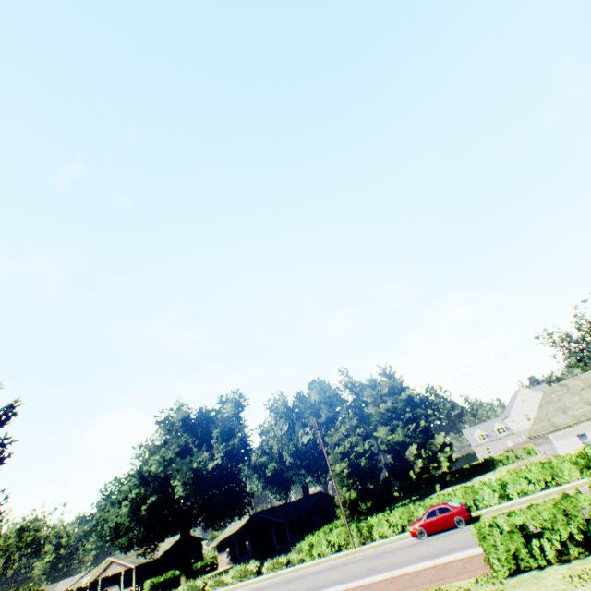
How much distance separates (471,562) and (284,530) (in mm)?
42787

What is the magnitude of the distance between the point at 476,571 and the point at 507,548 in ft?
7.14

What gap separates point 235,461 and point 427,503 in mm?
26820

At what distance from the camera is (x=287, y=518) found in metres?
42.2

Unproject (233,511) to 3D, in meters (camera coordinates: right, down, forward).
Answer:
(-8.51, 29.44, 40.34)

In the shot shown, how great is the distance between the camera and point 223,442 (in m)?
41.0

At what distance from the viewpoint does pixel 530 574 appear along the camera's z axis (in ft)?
37.5

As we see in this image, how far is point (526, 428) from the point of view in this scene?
64875mm

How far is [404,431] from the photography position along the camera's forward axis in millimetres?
58406

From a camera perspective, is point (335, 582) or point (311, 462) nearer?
point (335, 582)

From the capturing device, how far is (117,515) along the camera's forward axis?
41.6 m

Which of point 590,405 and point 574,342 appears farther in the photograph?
point 574,342

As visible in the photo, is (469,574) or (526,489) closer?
(469,574)

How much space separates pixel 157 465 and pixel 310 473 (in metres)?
29.3

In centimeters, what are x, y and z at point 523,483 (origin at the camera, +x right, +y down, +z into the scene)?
(1911, 1578, 2481)

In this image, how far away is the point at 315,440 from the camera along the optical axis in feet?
206

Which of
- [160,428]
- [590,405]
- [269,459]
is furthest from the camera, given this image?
[269,459]

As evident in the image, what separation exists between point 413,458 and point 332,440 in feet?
72.9

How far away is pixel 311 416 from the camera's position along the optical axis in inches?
2462

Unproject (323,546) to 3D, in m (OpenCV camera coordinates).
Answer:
(2.76, 24.56, 28.95)

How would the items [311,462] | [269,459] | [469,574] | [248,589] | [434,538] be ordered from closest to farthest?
[469,574], [434,538], [248,589], [269,459], [311,462]

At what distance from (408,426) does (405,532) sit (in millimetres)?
35334

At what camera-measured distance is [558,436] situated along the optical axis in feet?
105
